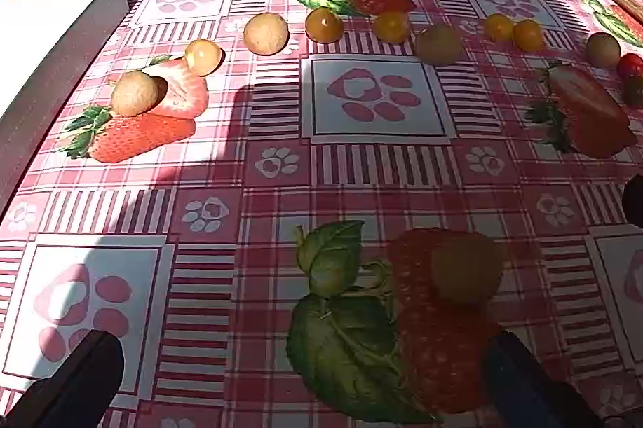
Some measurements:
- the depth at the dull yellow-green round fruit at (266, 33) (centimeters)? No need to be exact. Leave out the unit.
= 22
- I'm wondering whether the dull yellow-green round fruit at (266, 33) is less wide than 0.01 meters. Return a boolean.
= false
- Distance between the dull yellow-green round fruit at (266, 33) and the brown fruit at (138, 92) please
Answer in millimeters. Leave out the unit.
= 77
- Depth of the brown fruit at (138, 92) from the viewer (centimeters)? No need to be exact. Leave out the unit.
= 20
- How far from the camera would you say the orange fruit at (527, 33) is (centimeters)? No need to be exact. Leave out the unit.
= 23
